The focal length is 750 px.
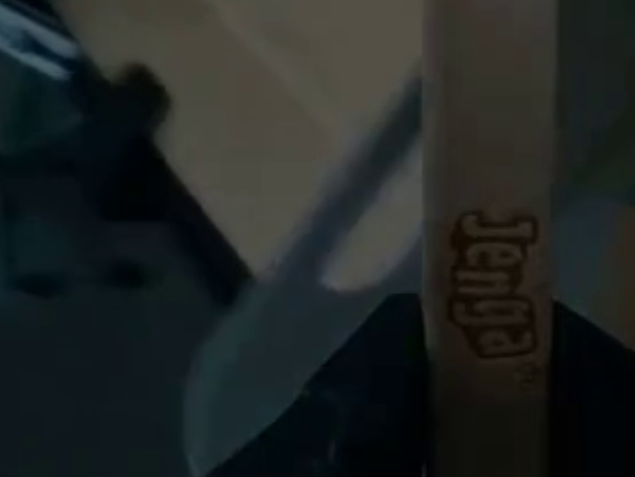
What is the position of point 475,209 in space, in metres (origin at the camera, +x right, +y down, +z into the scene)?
(0.018, -0.003, 0.081)

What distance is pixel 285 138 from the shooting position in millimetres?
250

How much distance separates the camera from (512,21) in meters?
0.08

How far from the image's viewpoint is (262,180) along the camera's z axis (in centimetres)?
25.7

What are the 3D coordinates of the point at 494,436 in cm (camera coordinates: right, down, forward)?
(2.0, 2.2, 8.3)

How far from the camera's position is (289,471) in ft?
0.20

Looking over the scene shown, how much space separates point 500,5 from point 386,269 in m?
0.09

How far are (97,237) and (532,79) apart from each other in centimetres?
27.2

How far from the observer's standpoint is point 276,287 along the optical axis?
0.14 m

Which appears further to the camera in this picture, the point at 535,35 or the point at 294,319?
the point at 294,319

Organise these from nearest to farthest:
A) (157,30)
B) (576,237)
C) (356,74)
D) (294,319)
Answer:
1. (294,319)
2. (576,237)
3. (356,74)
4. (157,30)

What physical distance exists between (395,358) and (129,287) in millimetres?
242

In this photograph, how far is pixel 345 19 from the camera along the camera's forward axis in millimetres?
232

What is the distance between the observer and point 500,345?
8.2 centimetres

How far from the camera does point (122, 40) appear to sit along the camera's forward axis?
1.027 feet

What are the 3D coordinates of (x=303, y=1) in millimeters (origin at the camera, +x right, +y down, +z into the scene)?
(-4, -78, 244)

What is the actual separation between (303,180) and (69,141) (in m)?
0.13

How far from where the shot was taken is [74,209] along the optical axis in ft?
1.09

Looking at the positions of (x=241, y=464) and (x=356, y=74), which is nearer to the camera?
(x=241, y=464)

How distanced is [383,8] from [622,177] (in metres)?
0.09

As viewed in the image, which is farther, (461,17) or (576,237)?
(576,237)

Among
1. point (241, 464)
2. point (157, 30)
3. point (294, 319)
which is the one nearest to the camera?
point (241, 464)

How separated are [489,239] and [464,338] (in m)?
0.01
